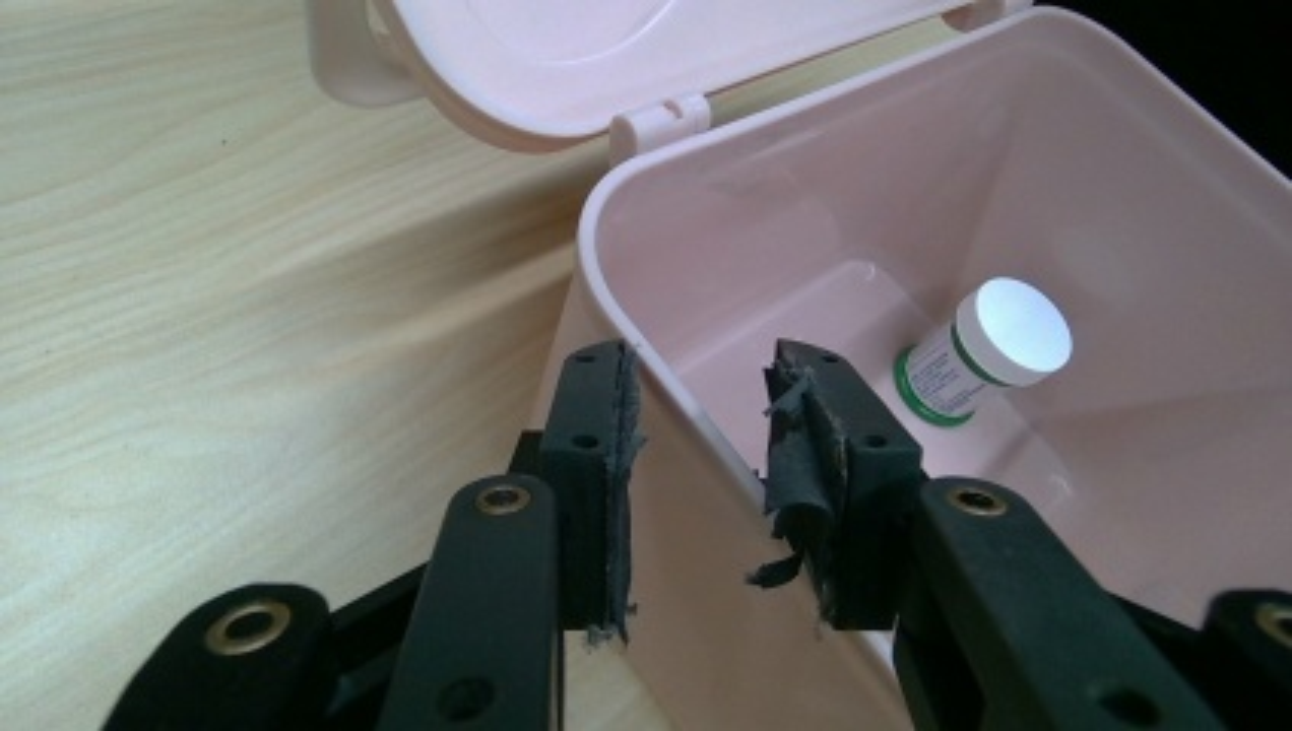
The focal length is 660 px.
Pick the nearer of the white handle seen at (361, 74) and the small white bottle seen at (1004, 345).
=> the white handle
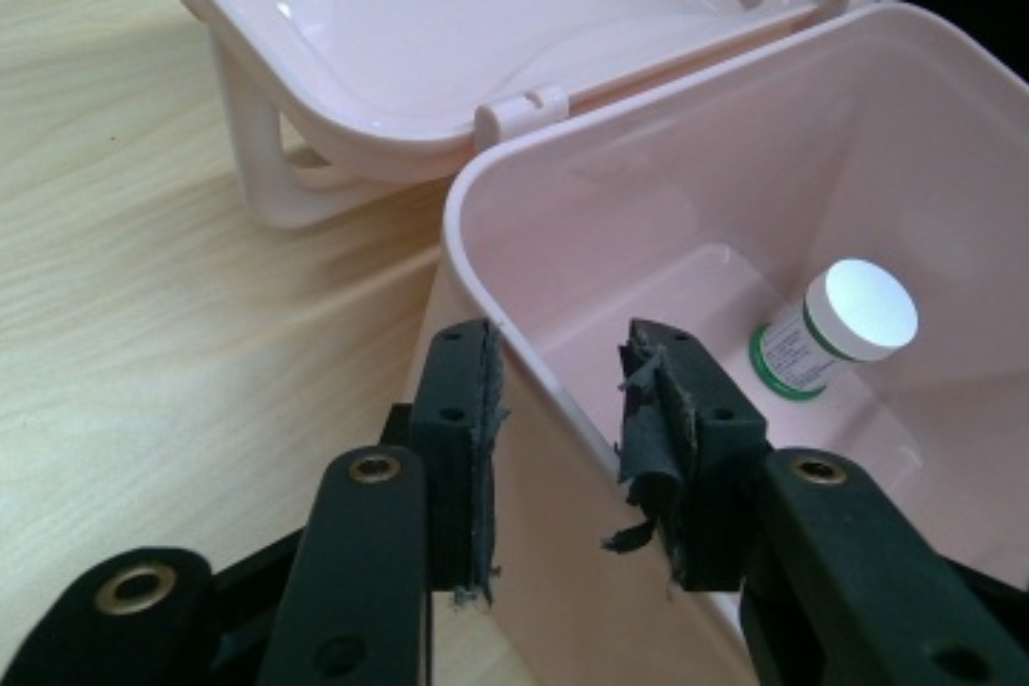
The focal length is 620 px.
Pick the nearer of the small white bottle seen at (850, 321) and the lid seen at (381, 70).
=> the lid
